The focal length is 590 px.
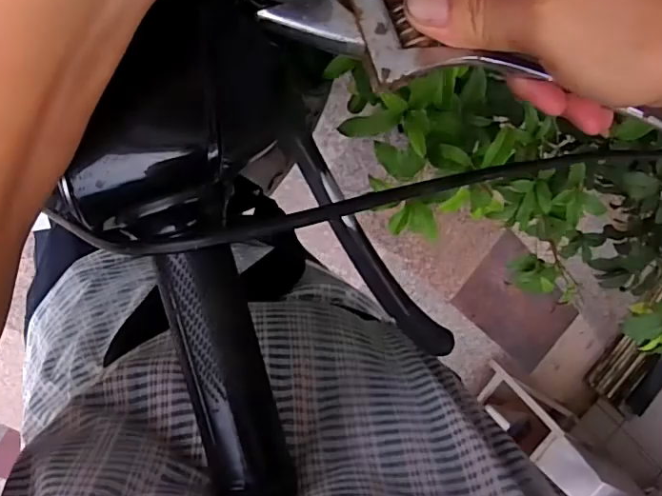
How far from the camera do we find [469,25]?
21.0 cm

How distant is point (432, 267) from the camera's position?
69.14 inches

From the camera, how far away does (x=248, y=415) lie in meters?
0.231

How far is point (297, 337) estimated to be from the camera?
1.079 ft

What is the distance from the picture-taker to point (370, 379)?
31.0 cm

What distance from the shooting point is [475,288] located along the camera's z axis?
1909 millimetres

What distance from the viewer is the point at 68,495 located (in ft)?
0.637

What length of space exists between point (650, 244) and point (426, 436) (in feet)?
2.805

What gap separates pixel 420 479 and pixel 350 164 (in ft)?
4.292

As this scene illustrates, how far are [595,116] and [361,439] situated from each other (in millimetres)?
183

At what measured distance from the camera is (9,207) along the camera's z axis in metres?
0.168

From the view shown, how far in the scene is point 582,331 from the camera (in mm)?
2212

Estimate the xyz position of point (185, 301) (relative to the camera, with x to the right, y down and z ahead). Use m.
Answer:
(-0.057, 0.021, 0.224)

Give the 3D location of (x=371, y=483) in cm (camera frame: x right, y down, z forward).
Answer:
(2.2, 10.0, 24.0)

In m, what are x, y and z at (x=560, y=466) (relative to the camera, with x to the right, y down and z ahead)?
(0.697, 0.593, 1.520)
